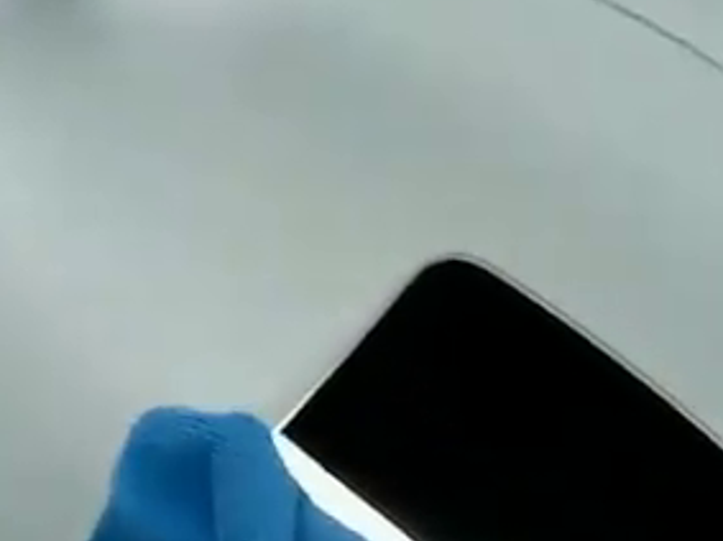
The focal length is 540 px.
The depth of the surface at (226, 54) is 0.254 m.
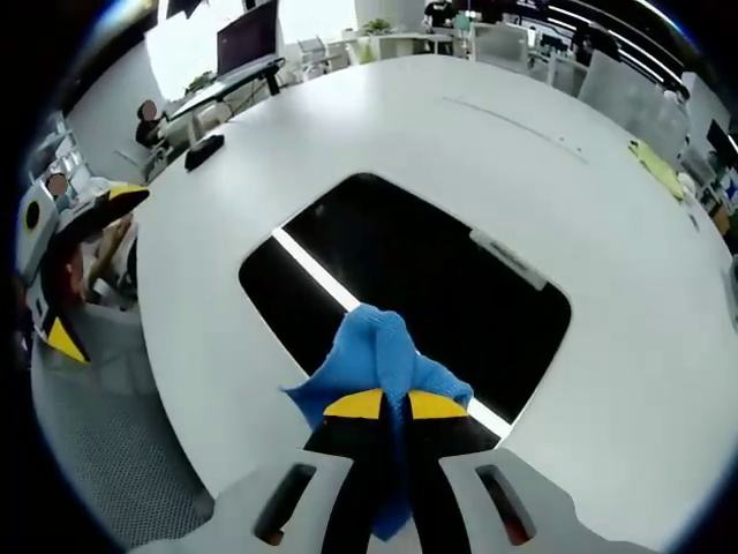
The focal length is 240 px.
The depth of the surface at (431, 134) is 0.268 m.
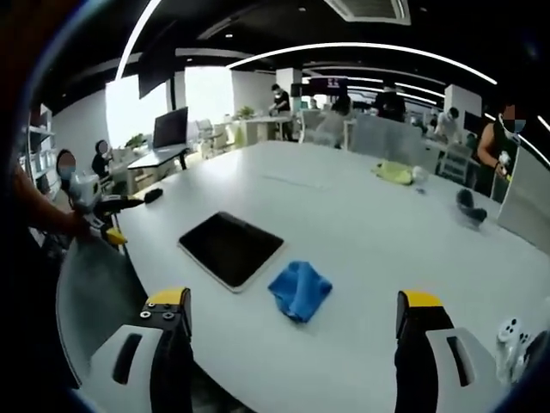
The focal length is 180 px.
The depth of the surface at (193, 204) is 0.551 m.
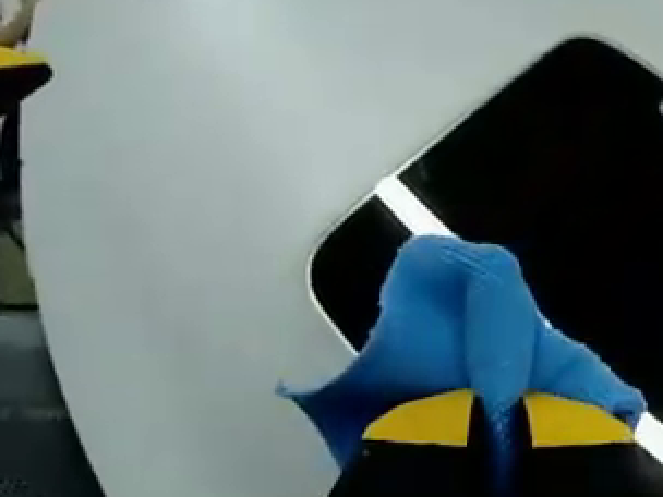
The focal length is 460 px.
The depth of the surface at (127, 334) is 0.193 m.
